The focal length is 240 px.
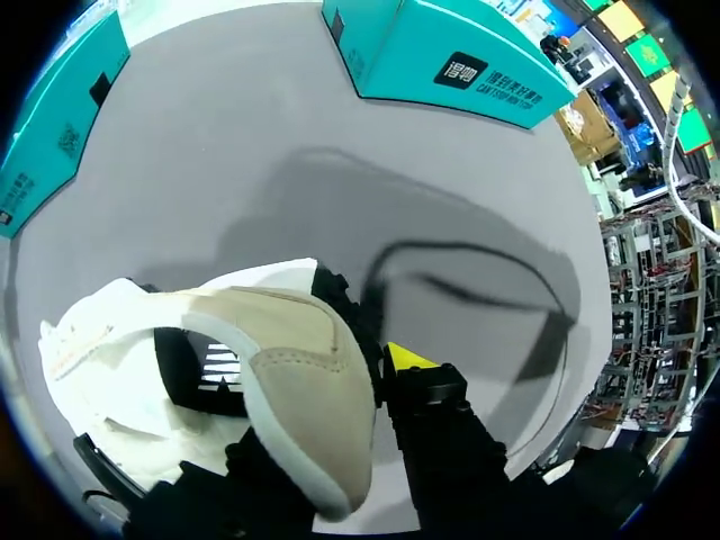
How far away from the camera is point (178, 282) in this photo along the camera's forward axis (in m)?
0.153

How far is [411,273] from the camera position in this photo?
211mm

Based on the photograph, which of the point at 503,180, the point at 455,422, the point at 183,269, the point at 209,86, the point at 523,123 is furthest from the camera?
the point at 523,123

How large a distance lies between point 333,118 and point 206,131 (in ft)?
0.445

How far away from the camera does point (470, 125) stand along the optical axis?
0.279 meters

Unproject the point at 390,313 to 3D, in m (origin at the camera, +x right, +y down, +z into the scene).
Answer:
(0.022, 0.047, 0.200)

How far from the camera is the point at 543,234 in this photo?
11.31 inches

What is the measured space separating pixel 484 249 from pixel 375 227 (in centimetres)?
12.9

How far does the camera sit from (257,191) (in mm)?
185

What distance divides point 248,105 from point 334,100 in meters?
0.096

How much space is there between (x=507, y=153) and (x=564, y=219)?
173mm

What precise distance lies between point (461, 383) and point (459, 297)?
0.156 metres

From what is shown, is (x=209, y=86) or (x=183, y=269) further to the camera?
(x=209, y=86)

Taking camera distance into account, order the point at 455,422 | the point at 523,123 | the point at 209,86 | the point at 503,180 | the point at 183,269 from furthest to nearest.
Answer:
the point at 523,123 → the point at 503,180 → the point at 209,86 → the point at 183,269 → the point at 455,422

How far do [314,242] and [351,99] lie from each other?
0.571 ft

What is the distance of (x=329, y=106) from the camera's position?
0.718 ft

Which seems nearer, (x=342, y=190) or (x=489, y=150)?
(x=342, y=190)

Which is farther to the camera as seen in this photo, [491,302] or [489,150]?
[489,150]

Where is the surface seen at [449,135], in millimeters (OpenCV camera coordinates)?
(106, -156, 260)

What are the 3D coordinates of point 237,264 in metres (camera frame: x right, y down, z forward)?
(-0.101, 0.005, 0.171)

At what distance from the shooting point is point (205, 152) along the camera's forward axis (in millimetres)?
174

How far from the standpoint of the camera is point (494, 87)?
22.3 centimetres

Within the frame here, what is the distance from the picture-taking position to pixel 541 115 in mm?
283
